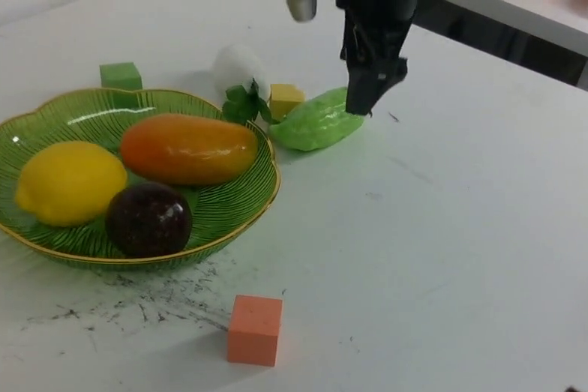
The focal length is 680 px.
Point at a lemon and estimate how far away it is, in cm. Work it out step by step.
Location: (73, 175)
Endpoints: (39, 220), (98, 146)
Size in the image = √((98 − 39)² + (220 − 146)²) = 95 px
Real size ≈ 7.3 cm
Distance = focal length × real size ÷ size in the image = 680 × 7.3 ÷ 95 = 52.3 cm
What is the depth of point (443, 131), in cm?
72.9
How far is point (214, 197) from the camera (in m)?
0.586
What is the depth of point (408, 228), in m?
0.603
